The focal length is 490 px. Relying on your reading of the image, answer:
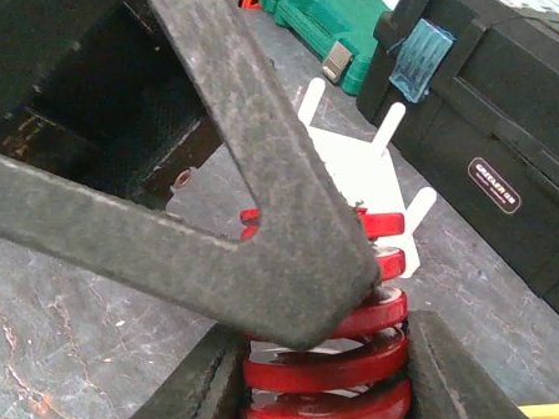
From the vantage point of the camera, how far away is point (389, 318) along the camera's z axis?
82mm

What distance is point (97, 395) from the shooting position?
0.852 feet

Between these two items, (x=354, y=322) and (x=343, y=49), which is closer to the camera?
(x=354, y=322)

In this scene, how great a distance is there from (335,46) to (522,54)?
241 millimetres

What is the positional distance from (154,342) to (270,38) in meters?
0.461

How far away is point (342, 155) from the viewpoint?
0.457 meters

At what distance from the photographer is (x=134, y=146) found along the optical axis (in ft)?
0.375

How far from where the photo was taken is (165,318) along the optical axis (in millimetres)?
302

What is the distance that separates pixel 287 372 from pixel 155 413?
0.023 meters

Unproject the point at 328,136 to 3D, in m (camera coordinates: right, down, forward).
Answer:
(0.049, -0.072, 0.473)

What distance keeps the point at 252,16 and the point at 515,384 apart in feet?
1.800

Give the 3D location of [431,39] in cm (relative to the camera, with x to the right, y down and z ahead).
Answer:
(14.3, -16.0, 43.7)

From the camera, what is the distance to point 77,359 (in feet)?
0.884

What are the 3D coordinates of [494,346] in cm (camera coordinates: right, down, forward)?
(16.4, 10.4, 36.6)

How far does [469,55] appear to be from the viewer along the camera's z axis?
41.3 cm

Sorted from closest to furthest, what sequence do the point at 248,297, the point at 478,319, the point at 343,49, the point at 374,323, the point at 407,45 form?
1. the point at 248,297
2. the point at 374,323
3. the point at 478,319
4. the point at 407,45
5. the point at 343,49

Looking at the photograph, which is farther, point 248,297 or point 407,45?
point 407,45

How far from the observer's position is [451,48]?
42.6 cm

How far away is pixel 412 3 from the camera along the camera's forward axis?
452 mm

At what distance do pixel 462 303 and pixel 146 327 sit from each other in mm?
244

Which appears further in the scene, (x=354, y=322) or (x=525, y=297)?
(x=525, y=297)

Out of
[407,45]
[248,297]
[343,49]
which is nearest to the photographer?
[248,297]

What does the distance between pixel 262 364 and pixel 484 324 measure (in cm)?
34.8
